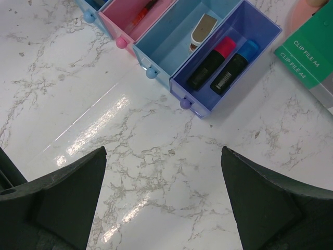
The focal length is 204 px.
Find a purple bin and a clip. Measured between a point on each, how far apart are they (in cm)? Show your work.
Purple bin: pixel (229, 57), depth: about 35.7 cm
Clip: pixel (202, 28), depth: about 32.9 cm
Gap across the image: about 6.4 cm
Depth gap = 35.7 - 32.9 = 2.8 cm
Straight-line distance = sqrt(gap across the image^2 + depth gap^2) = sqrt(6.4^2 + 2.8^2) = 7.0 cm
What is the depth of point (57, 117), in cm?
37.0
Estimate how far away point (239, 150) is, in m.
0.351
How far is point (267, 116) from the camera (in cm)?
35.4
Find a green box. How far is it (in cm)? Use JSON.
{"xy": [312, 47], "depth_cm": 31.3}
